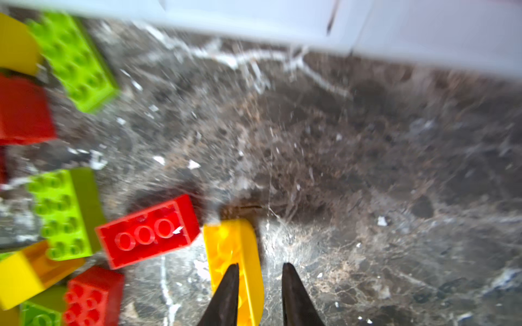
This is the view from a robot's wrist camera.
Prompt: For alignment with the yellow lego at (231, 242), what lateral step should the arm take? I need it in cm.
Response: Should be 1.7 centimetres left.

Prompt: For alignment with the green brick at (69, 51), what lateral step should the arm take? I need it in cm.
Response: Should be 13.3 centimetres left.

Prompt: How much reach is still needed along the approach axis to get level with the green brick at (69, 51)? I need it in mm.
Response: Around 91 millimetres forward.

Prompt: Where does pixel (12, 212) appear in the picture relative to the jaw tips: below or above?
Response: Pixel (12, 212) appears above the jaw tips in the picture.

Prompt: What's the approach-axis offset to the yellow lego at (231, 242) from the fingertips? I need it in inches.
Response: Roughly 1.1 inches.

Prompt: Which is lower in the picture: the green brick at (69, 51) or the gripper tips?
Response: In the picture, the gripper tips appear lower than the green brick at (69, 51).

